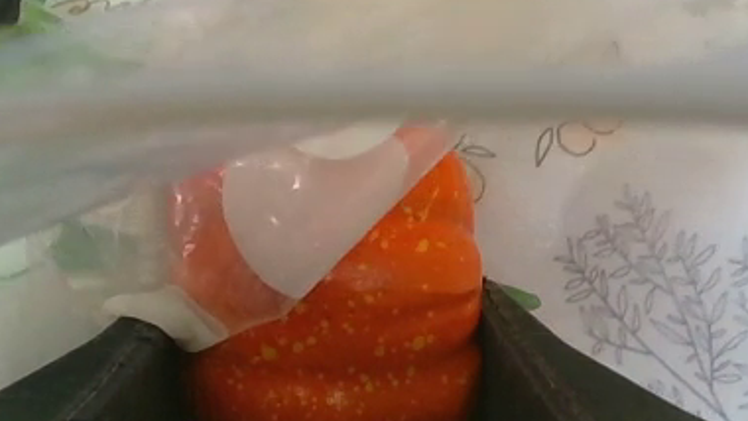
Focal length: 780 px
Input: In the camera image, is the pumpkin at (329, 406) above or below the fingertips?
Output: below
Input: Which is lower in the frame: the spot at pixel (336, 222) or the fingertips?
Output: the fingertips
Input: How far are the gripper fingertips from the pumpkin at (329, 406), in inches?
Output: 1.3 in
